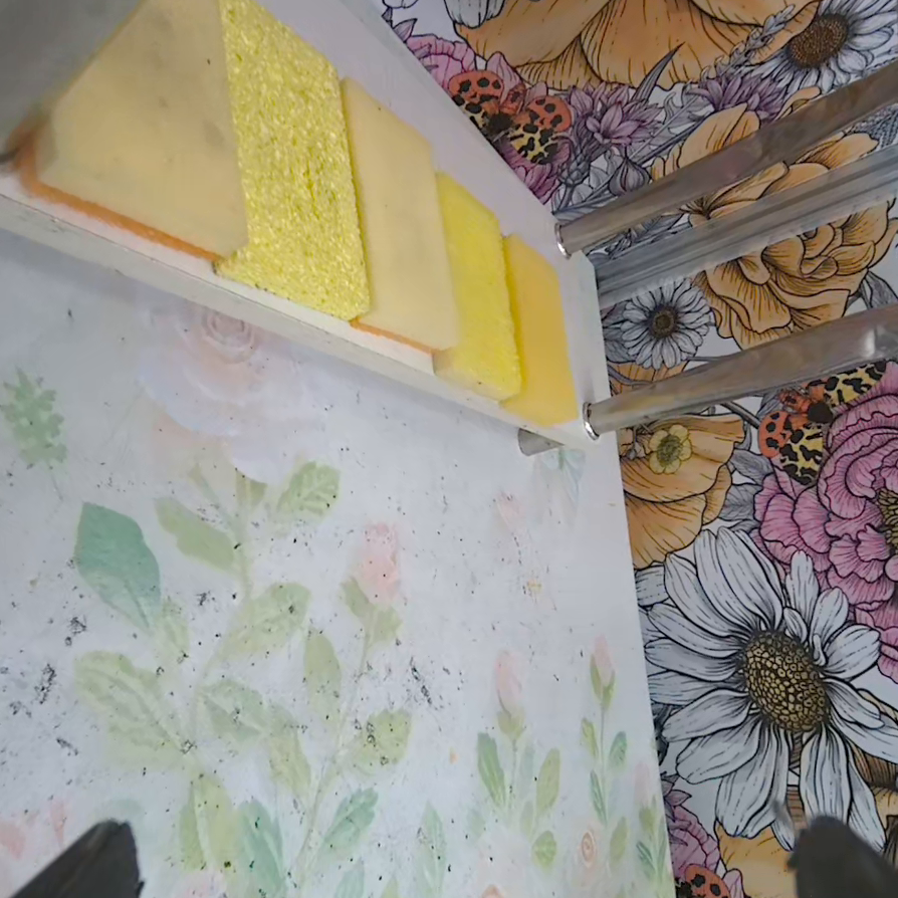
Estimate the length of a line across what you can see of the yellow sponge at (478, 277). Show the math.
Physical span: about 11.7 cm
Edge pixels: (478, 202), (478, 393)
Span in pixels = 393 - 202 = 191 px
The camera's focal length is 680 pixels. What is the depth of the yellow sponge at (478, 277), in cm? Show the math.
Distance = focal length * physical span / span in pixels = 680 * 11.7 / 191 = 41.7 cm
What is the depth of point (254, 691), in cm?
31.4
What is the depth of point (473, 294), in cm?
39.6
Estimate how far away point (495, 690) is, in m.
0.486
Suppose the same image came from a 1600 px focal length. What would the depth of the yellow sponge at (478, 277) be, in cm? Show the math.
Distance = focal length * physical span / span in pixels = 1600 * 11.7 / 191 = 98.0 cm
